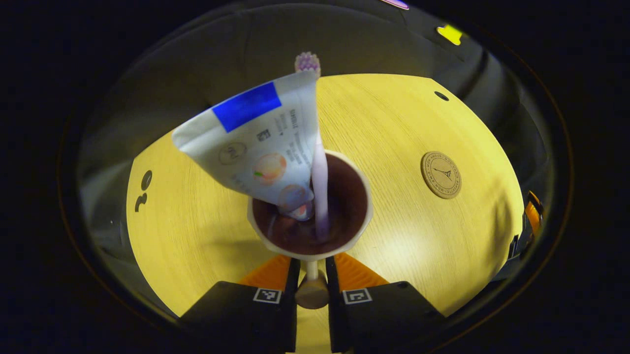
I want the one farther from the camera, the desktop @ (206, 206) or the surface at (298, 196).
The desktop @ (206, 206), it's more distant.
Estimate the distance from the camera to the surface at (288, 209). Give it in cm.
9.6 centimeters or so.
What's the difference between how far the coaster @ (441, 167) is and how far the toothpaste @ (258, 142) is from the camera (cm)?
It's 14.3 centimeters farther away.
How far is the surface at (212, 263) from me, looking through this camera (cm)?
Roughly 15.0 centimeters.
